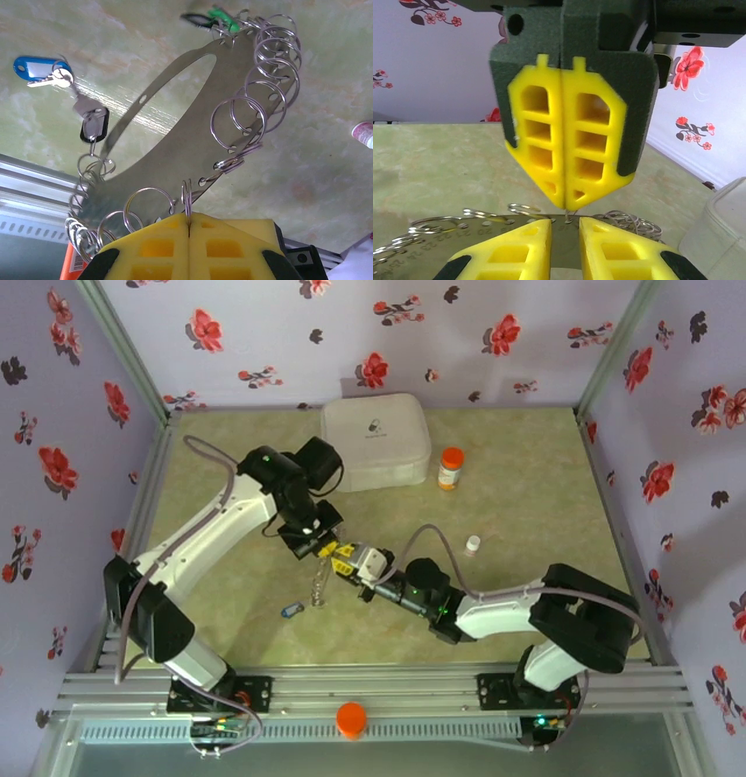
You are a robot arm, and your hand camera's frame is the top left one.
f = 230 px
depth from camera for the point at (46, 201) -> 311 millimetres
Tell me the distance from the viewpoint to the blue-tagged key located at (38, 69). -> 214 millimetres
Figure out the depth difference between the point at (323, 142) and the closer point at (30, 122) -> 106 millimetres
the point at (344, 62) further than 200 millimetres from cam -> Yes
What's the camera's distance to the point at (21, 249)? -> 360 millimetres
Range to the point at (43, 75)? -> 218 millimetres
Estimate the real-world distance between the blue-tagged key located at (38, 69) and the point at (43, 75). -> 6 millimetres
How long would a straight line from the point at (30, 122) to the point at (323, 142) be? -> 393 millimetres
